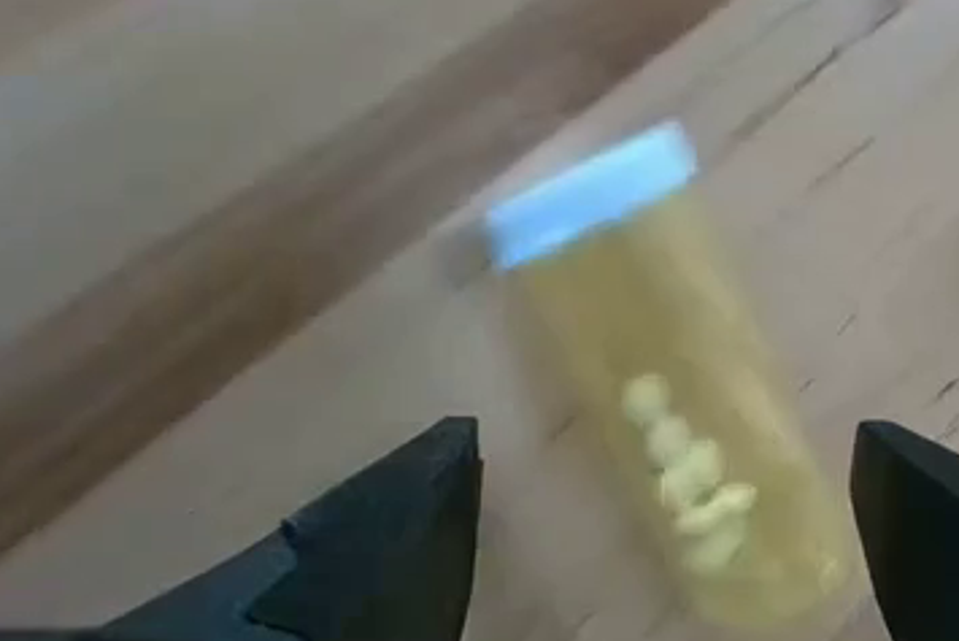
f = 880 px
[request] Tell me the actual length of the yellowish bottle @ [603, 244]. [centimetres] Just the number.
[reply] 7.5
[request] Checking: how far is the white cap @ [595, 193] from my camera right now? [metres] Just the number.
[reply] 0.123
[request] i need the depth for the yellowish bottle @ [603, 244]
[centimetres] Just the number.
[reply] 12.5
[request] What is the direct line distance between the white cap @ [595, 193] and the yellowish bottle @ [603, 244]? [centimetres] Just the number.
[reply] 0.7
